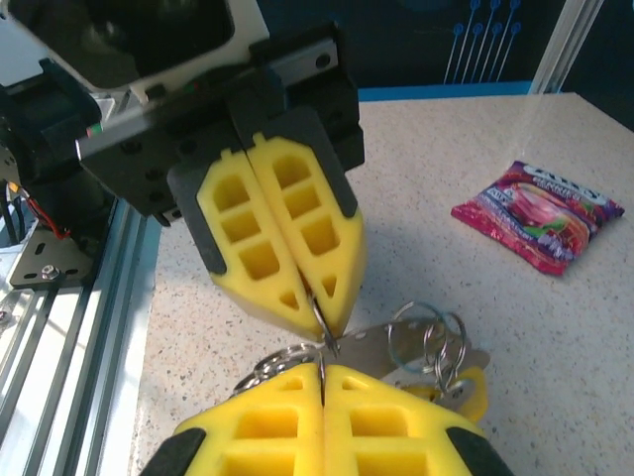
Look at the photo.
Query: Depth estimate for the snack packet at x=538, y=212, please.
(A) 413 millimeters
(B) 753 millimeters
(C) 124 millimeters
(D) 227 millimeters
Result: (A) 413 millimeters
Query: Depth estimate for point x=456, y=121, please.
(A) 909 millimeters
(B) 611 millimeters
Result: (B) 611 millimeters
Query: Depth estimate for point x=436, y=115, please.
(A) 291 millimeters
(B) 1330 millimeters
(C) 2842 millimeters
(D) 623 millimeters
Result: (D) 623 millimeters
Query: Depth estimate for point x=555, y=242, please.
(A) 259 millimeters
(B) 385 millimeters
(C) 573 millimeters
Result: (B) 385 millimeters
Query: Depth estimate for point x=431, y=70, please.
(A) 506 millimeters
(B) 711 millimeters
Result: (B) 711 millimeters
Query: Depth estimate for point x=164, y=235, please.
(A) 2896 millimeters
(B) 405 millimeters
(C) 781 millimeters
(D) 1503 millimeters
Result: (B) 405 millimeters
